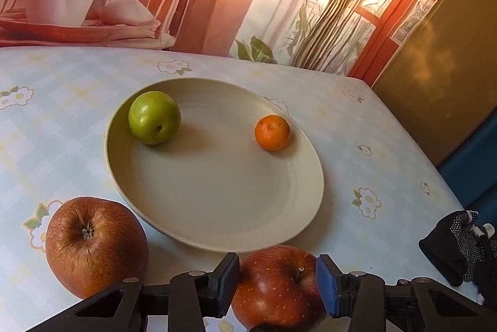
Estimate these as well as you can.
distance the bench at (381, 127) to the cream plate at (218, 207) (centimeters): 34.1
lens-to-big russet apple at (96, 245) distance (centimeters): 12.9
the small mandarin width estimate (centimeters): 3.5
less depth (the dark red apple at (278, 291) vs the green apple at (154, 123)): dark red apple
